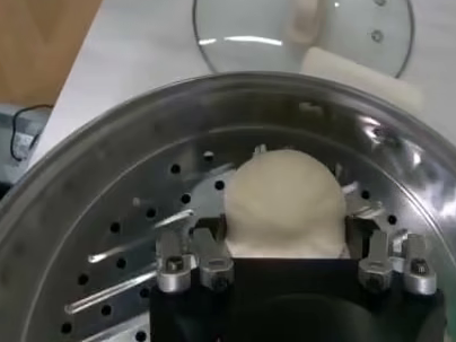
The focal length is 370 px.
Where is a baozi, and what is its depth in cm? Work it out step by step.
Position in the image: (283, 201)
Opposite edges: (224, 202), (345, 202)
Size in the image = 345 - 224 = 121 px
Actual size ≈ 7.6 cm
Distance = focal length * actual size / size in the image = 370 * 7.6 / 121 = 23.2 cm
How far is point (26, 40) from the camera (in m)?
1.29
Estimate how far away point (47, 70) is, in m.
1.26
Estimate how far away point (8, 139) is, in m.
0.96
